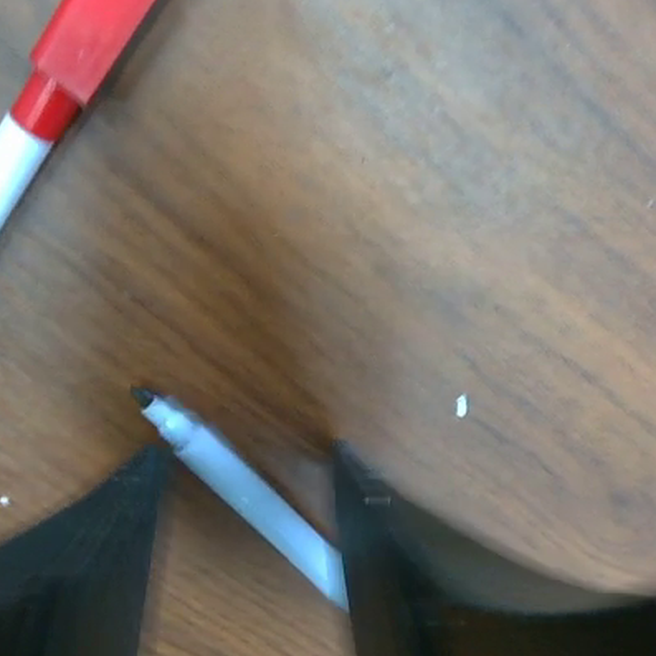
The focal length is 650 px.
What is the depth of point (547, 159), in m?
0.126
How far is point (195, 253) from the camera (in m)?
0.132
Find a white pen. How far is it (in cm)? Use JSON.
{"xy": [197, 443], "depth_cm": 14.8}
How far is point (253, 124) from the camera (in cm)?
12.1
